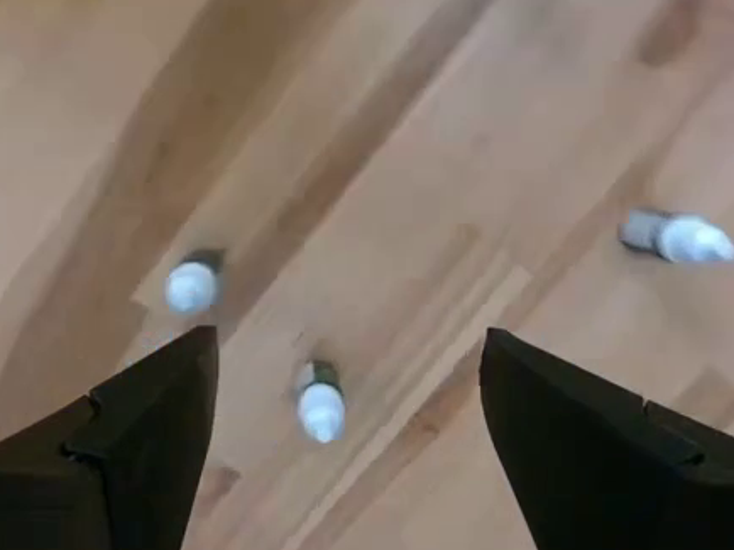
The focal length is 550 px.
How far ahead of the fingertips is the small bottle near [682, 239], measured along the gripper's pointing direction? The approach-axis offset between the TCP and the small bottle near [682, 239] is 9.6cm.
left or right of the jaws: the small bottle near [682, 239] With respect to the fingers, the small bottle near [682, 239] is located on the right.
